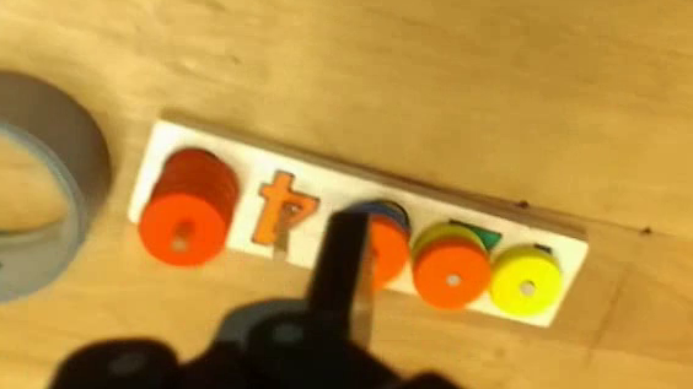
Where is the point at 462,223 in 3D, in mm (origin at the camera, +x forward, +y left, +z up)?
(437, -57, -14)

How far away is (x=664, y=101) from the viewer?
1.379 ft

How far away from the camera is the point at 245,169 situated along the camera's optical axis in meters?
0.42

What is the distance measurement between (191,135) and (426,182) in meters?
0.11

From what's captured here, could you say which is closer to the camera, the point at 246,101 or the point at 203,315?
the point at 246,101

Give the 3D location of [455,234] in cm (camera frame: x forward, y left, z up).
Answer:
(43.0, -5.2, -1.9)

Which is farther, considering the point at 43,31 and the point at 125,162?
the point at 125,162

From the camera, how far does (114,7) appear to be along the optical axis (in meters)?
0.40

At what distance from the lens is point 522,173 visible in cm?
44.0

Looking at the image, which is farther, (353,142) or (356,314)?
(353,142)

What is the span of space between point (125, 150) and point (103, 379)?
0.33 metres

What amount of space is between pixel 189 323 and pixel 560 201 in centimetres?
19.6

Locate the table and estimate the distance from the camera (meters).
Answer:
(578, 65), 0.414 meters

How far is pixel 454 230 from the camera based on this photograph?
432 millimetres

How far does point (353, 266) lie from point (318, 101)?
0.954 ft

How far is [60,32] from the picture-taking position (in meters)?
0.41

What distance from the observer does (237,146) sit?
0.42 m

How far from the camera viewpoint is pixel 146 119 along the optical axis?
425 millimetres
